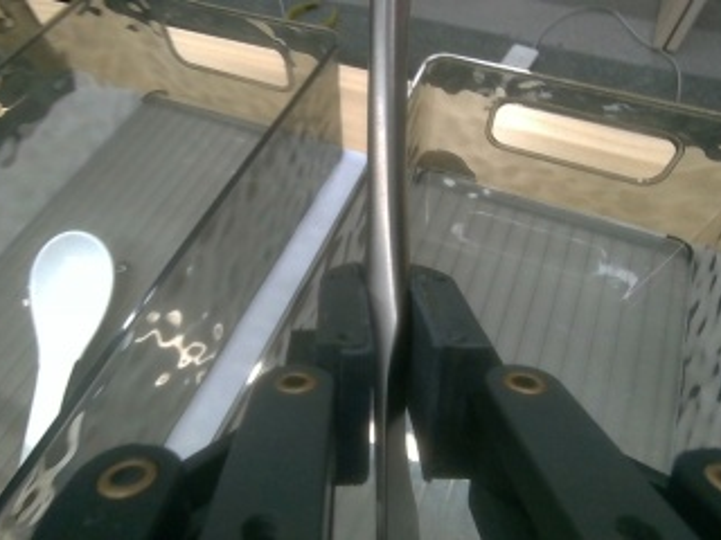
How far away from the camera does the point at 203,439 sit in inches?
8.46

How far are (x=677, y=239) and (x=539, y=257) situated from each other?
0.07 meters

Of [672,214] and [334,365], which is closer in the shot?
[334,365]

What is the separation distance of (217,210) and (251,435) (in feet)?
0.46

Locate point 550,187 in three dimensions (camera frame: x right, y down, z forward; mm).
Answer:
(102, -44, 266)

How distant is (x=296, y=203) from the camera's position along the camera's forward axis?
25.6cm

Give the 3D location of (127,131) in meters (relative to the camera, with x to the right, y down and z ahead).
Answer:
(-0.153, -0.091, 0.313)

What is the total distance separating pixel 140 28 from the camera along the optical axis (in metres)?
0.28

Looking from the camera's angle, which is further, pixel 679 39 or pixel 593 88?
pixel 679 39

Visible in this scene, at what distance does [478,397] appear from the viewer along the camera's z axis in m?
0.07

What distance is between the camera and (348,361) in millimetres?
74

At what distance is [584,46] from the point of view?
1450 millimetres

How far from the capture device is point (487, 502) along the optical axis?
70mm

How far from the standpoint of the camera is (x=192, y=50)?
28.8cm

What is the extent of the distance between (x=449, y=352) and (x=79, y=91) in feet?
0.98

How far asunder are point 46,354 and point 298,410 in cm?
21.1

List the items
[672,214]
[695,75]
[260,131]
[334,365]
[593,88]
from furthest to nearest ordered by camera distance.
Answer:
[695,75], [260,131], [672,214], [593,88], [334,365]
